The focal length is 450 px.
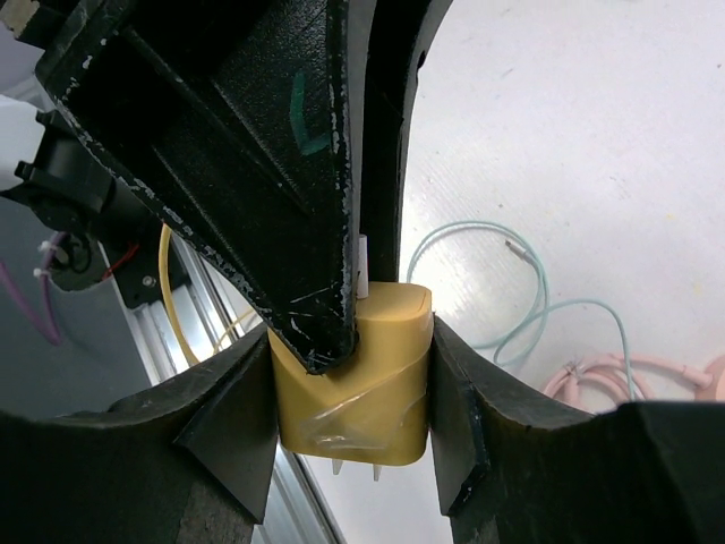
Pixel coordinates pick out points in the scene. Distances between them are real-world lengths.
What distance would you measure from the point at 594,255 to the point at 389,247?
347mm

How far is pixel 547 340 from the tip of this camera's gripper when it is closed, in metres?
0.295

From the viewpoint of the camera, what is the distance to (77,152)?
1.208 ft

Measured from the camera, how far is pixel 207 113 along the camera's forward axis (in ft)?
0.297

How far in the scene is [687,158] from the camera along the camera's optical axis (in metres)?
0.425

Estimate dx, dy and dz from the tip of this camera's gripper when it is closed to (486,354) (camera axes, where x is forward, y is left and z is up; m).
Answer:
(0.248, -0.108, -0.057)

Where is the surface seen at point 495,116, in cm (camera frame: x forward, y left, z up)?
(47.0, -13.2, 16.3)

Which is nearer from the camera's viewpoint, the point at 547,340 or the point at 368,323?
the point at 368,323

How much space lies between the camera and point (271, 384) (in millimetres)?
119

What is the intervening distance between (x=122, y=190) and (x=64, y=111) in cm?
39.3

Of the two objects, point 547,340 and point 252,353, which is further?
point 547,340

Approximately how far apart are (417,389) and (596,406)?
1.054ft

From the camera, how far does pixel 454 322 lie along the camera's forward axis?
41.0 cm

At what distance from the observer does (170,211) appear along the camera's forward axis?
9.5 cm

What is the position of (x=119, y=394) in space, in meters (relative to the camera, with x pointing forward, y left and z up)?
(0.433, 0.247, -0.123)

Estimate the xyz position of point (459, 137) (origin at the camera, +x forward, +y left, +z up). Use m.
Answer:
(0.469, -0.093, 0.139)

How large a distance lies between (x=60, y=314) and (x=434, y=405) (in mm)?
499

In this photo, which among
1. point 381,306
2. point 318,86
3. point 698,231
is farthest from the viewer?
point 698,231

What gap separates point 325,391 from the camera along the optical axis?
0.369ft

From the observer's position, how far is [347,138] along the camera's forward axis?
0.088 metres

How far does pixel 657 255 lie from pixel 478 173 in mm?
181

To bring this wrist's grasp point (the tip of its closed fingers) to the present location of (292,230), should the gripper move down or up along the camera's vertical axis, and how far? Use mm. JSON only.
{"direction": "up", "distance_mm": 27}

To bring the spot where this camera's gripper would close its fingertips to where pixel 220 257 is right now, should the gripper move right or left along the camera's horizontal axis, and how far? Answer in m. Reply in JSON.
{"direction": "left", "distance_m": 0.028}

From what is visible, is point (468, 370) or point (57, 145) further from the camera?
point (57, 145)

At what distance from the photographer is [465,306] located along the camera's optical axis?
1.356 ft

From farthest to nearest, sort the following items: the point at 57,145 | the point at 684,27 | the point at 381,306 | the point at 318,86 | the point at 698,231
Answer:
the point at 684,27
the point at 698,231
the point at 57,145
the point at 381,306
the point at 318,86

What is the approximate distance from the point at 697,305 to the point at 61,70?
460mm
